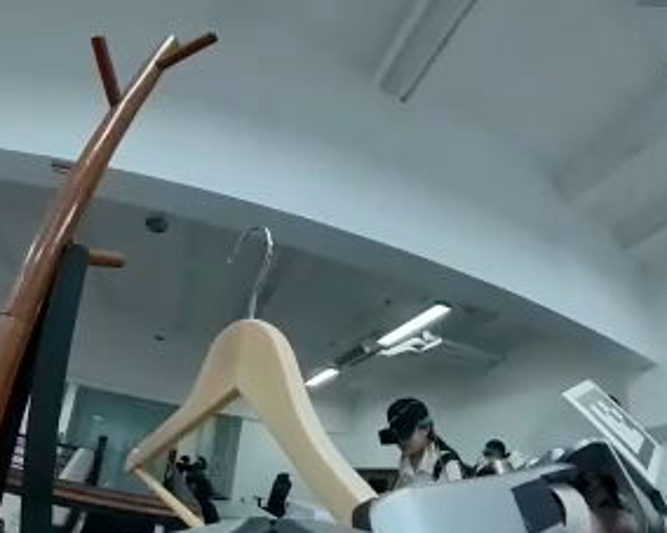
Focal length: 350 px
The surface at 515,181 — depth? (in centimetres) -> Estimated at 247.3 centimetres.
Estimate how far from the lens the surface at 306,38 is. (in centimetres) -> Maybe 209.8 centimetres.
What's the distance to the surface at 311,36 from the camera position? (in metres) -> Approximately 2.091 metres.
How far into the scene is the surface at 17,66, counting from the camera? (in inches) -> Approximately 52.7 inches.
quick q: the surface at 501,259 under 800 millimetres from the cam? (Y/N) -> N
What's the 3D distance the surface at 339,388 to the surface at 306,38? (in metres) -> The distance is about 4.700 metres.
